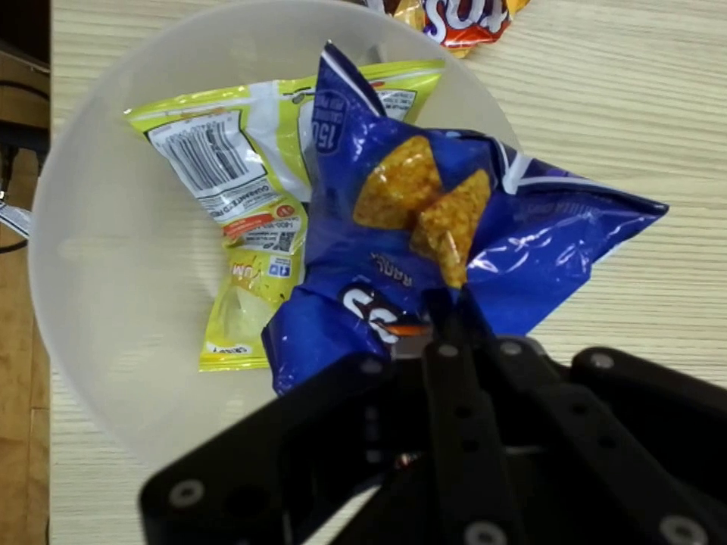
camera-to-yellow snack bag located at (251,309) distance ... 0.259 meters.
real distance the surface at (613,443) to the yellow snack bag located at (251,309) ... 0.192 meters.
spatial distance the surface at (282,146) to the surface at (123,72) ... 0.063 meters.
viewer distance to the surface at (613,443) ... 0.091 meters.
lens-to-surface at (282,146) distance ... 0.221 meters.
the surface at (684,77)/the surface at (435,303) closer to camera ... The surface at (435,303).
